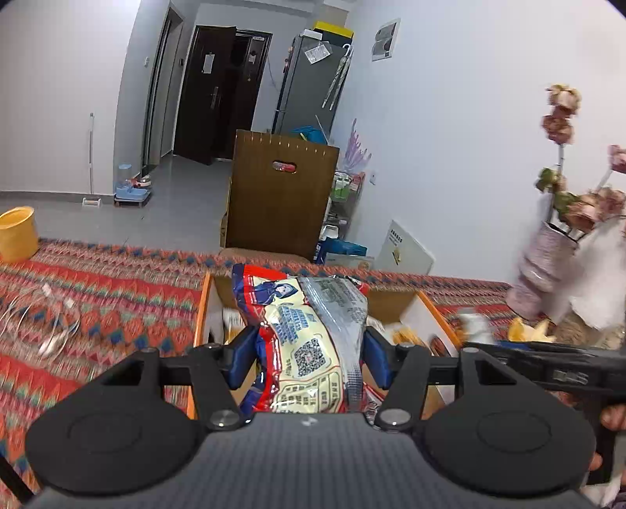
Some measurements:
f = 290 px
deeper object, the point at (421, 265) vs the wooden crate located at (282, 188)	the point at (421, 265)
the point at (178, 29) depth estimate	2.55 m
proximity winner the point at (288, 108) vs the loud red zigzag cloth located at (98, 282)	the loud red zigzag cloth located at (98, 282)
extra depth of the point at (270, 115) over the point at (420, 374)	3.94 m
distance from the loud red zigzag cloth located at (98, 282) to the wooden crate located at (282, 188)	0.78 m
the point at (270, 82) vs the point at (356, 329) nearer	the point at (356, 329)
